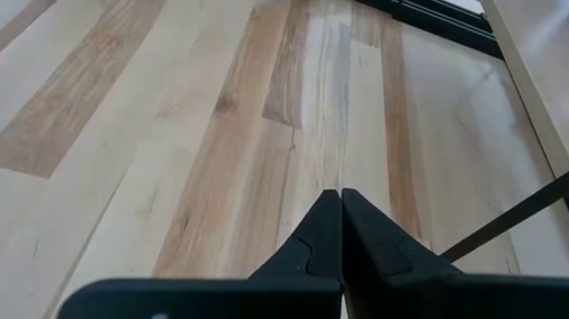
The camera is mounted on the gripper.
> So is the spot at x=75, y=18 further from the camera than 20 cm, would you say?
yes
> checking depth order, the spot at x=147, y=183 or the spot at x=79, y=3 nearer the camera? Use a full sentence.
Out of the spot at x=147, y=183 and the spot at x=79, y=3, closest to the camera is the spot at x=147, y=183.
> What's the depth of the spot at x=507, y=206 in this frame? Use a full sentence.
The spot at x=507, y=206 is at a depth of 37.5 cm.
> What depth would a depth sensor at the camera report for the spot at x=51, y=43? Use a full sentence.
The estimated depth of the spot at x=51, y=43 from the camera is 32.9 cm.
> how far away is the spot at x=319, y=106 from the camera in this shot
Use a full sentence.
Measured from the camera, the spot at x=319, y=106 is 38.1 cm away.
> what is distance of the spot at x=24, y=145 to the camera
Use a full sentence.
Along the camera's viewing axis, the spot at x=24, y=145 is 27.0 cm out.
